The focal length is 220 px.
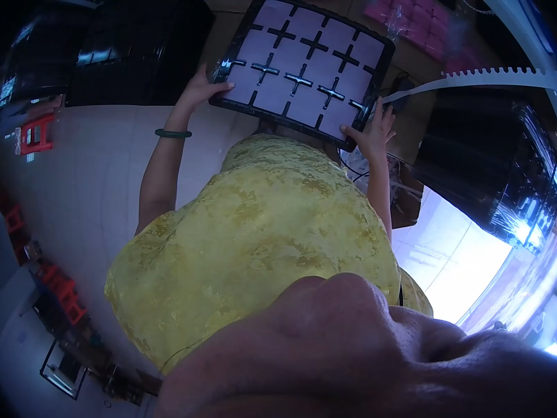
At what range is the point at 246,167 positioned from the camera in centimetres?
27.6

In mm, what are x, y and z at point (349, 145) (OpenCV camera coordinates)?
(170, -155, 481)

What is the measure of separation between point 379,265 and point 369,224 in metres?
0.057

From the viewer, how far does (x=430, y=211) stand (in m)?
1.434

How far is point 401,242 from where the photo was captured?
1.525m

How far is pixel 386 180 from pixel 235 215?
34.7cm

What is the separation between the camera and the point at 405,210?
1.074 m

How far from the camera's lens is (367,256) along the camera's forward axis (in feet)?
0.764

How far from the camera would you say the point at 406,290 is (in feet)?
0.776

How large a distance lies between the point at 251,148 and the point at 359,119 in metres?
0.266

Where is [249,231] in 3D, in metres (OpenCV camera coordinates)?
(-0.030, 0.023, 0.221)

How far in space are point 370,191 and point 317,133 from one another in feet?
0.598

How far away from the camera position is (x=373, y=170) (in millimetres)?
422

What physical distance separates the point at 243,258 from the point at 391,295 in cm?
17.1

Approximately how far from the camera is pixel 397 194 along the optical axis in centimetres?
117.9

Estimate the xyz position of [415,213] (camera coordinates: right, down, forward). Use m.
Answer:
(0.739, 0.013, 0.997)

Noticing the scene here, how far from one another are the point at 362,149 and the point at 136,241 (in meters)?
0.445

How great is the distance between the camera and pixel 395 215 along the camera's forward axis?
3.709 feet
